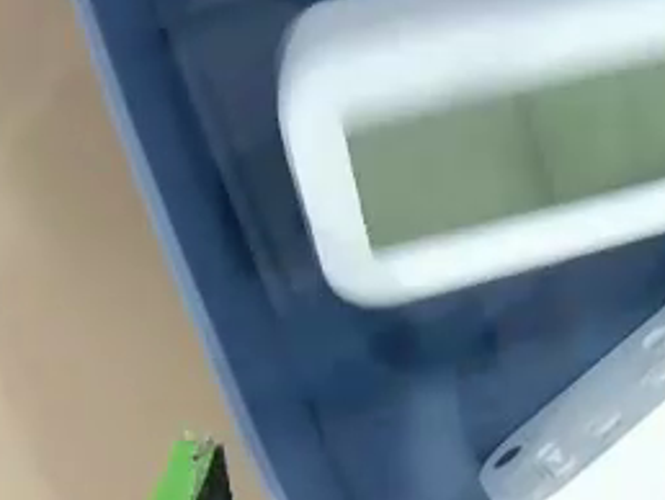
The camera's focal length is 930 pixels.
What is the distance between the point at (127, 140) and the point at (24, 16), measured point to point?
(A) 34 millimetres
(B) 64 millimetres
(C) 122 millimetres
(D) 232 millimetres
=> C
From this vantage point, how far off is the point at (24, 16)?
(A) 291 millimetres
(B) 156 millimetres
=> A
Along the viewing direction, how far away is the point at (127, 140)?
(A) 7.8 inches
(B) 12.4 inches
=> A
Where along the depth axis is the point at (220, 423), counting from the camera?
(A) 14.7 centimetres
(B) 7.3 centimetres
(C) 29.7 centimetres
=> C
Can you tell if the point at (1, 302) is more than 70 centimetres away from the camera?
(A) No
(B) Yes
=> A
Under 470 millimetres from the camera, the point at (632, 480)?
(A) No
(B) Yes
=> B
